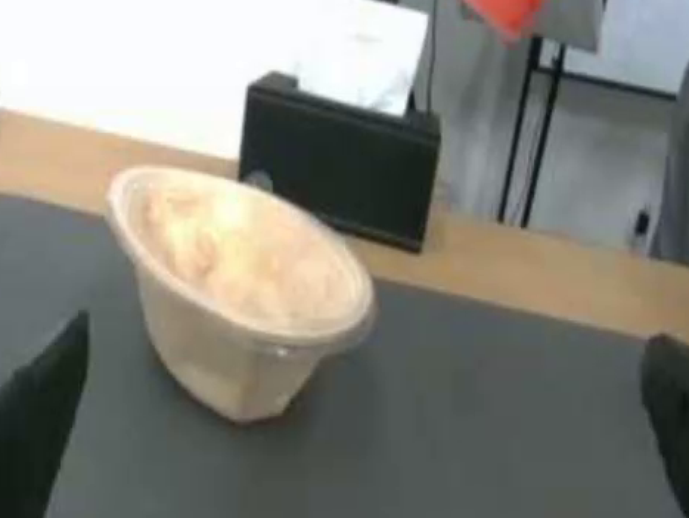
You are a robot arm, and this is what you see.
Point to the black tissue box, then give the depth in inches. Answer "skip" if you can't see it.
(337, 158), 29 in
